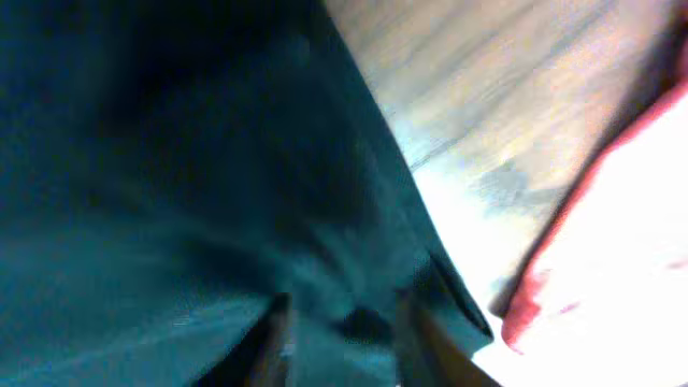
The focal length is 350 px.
- Compute the distance from the fingertips to the dark fabric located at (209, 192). Report lengths in meters. Tell me briefly.
- Approximately 0.049 m.
